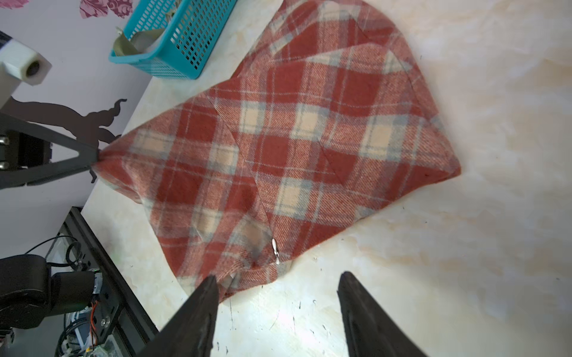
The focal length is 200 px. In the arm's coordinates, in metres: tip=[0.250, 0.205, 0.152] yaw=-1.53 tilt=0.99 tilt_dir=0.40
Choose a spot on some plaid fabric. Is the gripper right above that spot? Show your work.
Plaid fabric: at (307, 142)
Where the gripper would land: (343, 280)
Offset right in the picture ~ -0.021 m
Offset up in the picture ~ 0.147 m
Picture right, in the arm's axes = (cos(yaw), sin(yaw)) = (cos(-1.53), sin(-1.53)) = (0.041, -0.999)
Picture up, in the arm's axes = (-sin(yaw), cos(yaw)) = (0.999, 0.041)
Move = offset right * picture right + offset up * picture up = -0.021 * (0.041, -0.999) + 0.147 * (0.999, 0.041) = (0.146, 0.027) m
Target = tip + move = (0.250, 0.205) + (0.146, 0.027) = (0.396, 0.232) m
Length of the move = sqrt(0.146**2 + 0.027**2) = 0.148 m
Lined up (within 0.02 m)? 0.148 >= 0.02, so no
